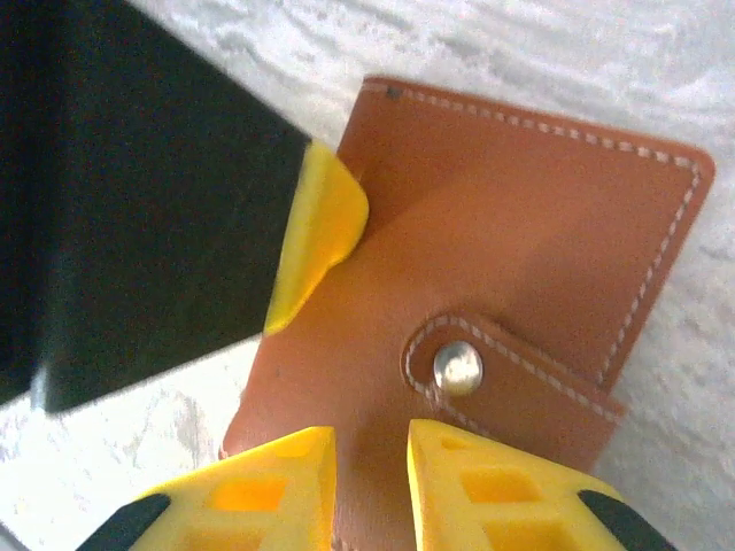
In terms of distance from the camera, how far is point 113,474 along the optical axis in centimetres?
15.6

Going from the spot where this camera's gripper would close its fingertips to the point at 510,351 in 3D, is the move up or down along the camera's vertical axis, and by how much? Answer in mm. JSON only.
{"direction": "up", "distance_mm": 21}

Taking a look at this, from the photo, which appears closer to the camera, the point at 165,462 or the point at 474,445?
the point at 474,445

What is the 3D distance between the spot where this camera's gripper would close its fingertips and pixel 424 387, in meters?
0.02

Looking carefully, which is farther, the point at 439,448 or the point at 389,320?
the point at 389,320

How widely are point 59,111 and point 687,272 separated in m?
0.11

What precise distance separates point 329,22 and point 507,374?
107 mm

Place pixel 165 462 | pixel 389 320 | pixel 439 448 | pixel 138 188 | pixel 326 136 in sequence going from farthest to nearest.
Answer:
pixel 165 462
pixel 326 136
pixel 389 320
pixel 439 448
pixel 138 188

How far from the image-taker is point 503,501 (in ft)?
0.24

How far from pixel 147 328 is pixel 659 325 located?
9.7 cm

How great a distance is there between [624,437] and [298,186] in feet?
0.28

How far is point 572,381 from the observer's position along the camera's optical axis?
0.273 ft

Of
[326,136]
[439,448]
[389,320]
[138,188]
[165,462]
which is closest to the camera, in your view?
[138,188]

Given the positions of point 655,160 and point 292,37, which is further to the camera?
point 292,37

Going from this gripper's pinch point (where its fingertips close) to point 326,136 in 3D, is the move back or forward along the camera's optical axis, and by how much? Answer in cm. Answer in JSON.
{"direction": "forward", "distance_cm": 3.2}

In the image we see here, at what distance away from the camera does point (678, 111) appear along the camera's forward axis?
9.2cm

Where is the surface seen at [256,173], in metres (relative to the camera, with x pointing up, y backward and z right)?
(0.015, -0.067, -0.017)

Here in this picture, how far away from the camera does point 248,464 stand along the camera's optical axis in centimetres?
7.4

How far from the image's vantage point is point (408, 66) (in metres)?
0.12

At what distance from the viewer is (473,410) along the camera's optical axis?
0.296ft

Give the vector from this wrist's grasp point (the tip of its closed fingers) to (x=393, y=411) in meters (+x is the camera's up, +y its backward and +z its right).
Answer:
(0.005, -0.006, 0.004)

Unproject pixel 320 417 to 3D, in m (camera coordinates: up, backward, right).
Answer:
(-0.034, -0.108, -0.012)

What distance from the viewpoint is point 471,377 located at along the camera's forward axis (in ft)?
0.30

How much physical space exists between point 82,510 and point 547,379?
17.1 centimetres

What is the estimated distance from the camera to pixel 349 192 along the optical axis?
9.1cm

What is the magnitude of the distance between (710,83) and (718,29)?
1.1 centimetres

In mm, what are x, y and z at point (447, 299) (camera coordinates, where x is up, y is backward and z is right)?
(-5, -96, 17)
